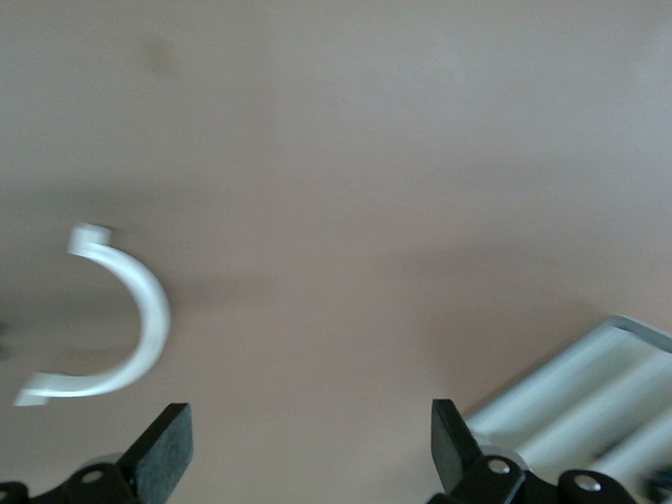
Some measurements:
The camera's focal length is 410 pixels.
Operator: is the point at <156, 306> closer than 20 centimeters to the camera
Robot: No.
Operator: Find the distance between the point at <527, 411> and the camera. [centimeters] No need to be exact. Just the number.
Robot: 56
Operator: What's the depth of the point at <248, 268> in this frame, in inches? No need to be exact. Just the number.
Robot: 17
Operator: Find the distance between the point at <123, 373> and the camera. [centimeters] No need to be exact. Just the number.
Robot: 43
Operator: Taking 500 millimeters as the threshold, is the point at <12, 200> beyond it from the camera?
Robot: No.
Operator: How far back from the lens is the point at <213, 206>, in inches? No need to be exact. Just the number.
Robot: 16
